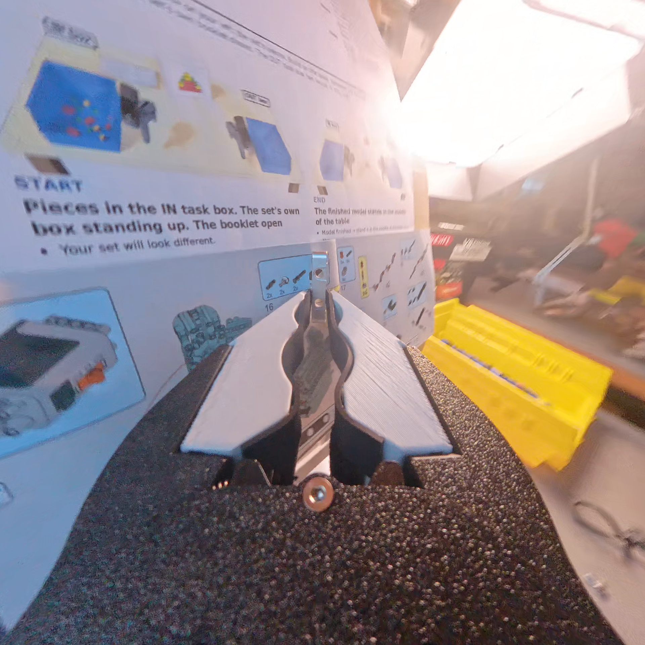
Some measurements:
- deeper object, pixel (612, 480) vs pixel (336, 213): pixel (612, 480)
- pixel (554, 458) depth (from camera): 354 mm
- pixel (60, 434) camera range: 85 mm
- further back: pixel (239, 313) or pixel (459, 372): pixel (459, 372)
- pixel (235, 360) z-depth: 90 mm
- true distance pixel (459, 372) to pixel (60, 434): 458 mm
